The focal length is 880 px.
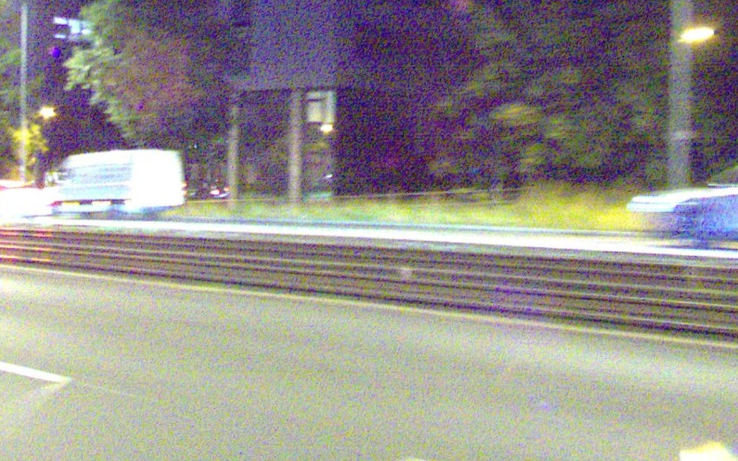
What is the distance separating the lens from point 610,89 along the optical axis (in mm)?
32665

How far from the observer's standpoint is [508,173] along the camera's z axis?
118ft

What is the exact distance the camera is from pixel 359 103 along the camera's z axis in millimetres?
47430

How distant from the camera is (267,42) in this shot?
47.8 m

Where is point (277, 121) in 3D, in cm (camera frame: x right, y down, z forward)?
(-504, -586, 4849)

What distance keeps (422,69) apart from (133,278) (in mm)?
41251

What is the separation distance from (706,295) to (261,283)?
4665 mm

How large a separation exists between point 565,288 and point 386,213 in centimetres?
1920

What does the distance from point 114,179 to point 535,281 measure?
2525 centimetres

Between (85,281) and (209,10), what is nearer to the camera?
(85,281)

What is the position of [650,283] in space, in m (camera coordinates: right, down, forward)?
(3.03, 0.53, 10.45)

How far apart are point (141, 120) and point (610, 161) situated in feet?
59.3

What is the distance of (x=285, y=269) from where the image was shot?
11919 millimetres

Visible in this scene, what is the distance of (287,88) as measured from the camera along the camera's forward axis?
47.0 m

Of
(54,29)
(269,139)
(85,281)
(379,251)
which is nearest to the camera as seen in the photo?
(85,281)

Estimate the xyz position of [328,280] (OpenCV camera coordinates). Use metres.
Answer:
(-0.55, 0.61, 11.49)

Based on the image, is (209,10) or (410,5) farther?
(410,5)

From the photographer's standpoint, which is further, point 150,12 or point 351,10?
point 351,10

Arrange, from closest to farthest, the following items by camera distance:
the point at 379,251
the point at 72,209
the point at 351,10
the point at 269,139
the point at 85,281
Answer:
the point at 85,281 < the point at 379,251 < the point at 72,209 < the point at 351,10 < the point at 269,139

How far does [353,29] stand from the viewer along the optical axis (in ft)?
151

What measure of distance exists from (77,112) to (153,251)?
58679mm

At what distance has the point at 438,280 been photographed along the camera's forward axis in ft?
35.1

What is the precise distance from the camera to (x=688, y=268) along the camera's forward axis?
12.7 metres
